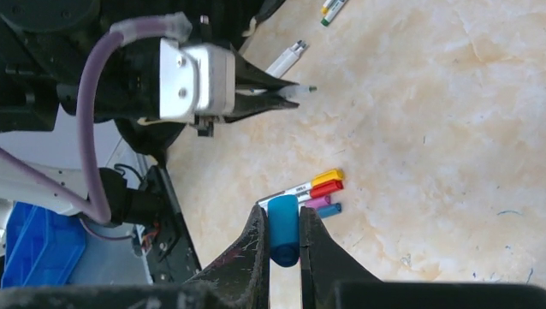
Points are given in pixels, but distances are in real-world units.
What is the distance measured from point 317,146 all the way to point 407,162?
0.13 metres

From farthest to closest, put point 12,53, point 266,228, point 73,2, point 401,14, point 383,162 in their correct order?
point 401,14 > point 383,162 > point 12,53 > point 73,2 > point 266,228

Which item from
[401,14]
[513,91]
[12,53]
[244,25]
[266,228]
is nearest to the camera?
[266,228]

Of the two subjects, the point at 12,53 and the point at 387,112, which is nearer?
the point at 12,53

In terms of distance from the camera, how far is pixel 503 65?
1.037 feet

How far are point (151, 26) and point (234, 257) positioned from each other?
0.617ft

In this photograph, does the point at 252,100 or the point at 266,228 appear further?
the point at 252,100

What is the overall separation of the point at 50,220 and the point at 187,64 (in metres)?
0.84

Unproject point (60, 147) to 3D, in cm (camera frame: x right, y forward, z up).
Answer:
(-47.1, 86.0, 1.5)

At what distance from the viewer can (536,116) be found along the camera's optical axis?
0.29 meters

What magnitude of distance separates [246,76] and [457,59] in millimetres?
207

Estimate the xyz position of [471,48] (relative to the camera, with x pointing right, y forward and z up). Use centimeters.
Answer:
(19.1, 34.2, 10.2)

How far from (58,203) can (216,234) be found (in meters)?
0.23

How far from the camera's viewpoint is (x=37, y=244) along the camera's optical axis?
105.8 cm

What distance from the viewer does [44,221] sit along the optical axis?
1042 mm

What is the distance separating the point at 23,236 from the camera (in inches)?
40.82

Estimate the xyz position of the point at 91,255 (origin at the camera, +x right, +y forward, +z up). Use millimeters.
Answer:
(-417, 884, -235)

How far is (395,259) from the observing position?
0.34 metres

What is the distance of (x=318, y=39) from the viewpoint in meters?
0.51

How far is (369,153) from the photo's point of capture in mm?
399

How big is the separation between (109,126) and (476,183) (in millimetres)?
831

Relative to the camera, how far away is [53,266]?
0.92m
